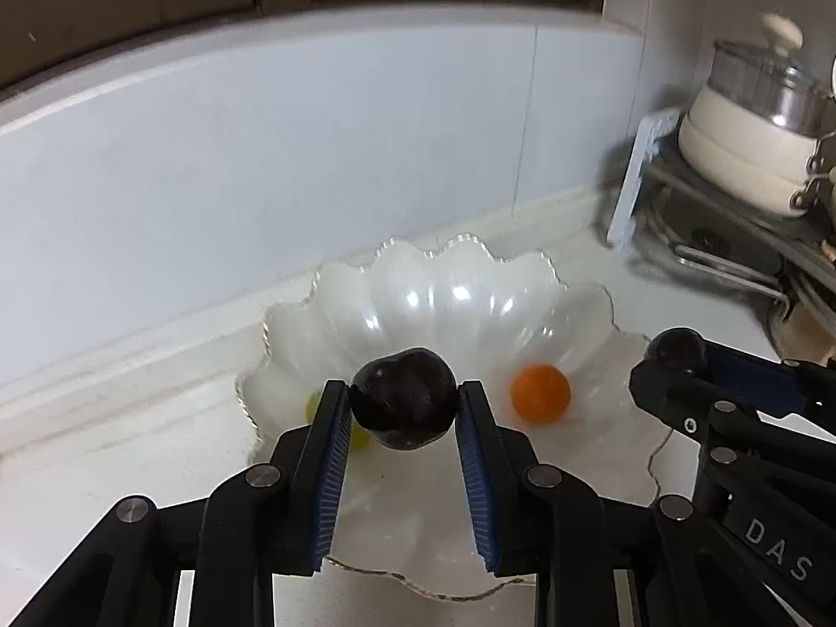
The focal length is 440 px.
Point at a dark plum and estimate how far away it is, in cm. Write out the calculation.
Position in the image: (405, 397)
Opposite edges: (391, 355), (418, 447)
Apparent size = √((418 − 391)² + (447 − 355)²) = 96 px
Actual size ≈ 2.6 cm
Distance = focal length × actual size ÷ apparent size = 440 × 2.6 ÷ 96 = 11.9 cm
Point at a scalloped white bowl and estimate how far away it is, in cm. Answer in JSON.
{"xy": [493, 316], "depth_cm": 37.1}
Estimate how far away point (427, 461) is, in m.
0.291
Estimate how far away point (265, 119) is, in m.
0.266
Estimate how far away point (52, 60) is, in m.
0.208
